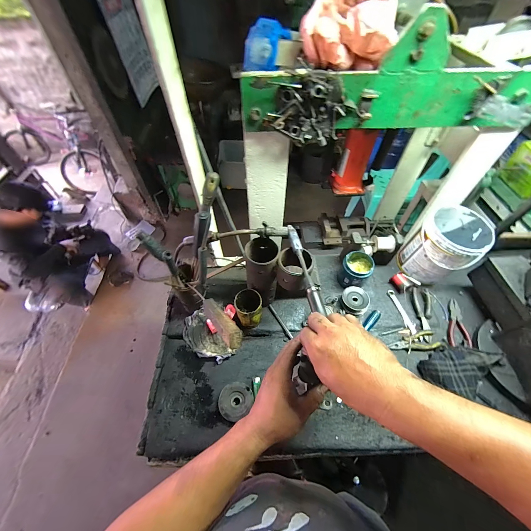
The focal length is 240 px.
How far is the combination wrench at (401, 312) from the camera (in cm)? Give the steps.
Edge pixels: (387, 290), (415, 334)
Real size across the view ≈ 16.4 cm
Size in the image = sqrt((415 - 387)^2 + (334 - 290)^2) = 52 px
Depth = focal length * real size / size in the image = 240 * 16.4 / 52 = 75.7 cm
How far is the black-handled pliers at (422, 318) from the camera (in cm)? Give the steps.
Edge pixels: (418, 287), (423, 341)
Real size across the view ≈ 16.9 cm
Size in the image = sqrt((423 - 418)^2 + (341 - 287)^2) = 54 px
Depth = focal length * real size / size in the image = 240 * 16.9 / 54 = 75.1 cm
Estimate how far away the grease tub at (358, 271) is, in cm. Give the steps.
Edge pixels: (338, 270), (373, 270)
Real size across the view ≈ 11.6 cm
Size in the image = 373 - 338 = 35 px
Depth = focal length * real size / size in the image = 240 * 11.6 / 35 = 79.5 cm
